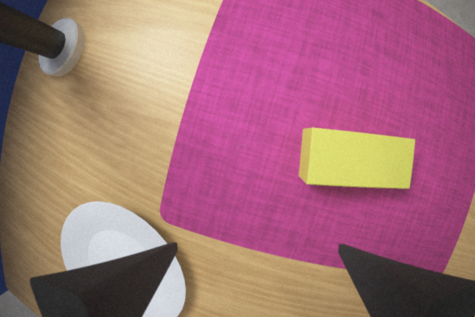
(1) Check which is nearer my gripper tips — the plate located at x=117, y=239 or the block located at x=356, y=159.
Solution: The block
(2) How far would my fingertips travel in a straight line to get to the spot at x=74, y=266?
Solution: Roughly 349 millimeters
(3) How much higher or lower than the tool line is the spot at x=374, y=51, as seen by the wrist camera?
Solution: Up 180 millimeters
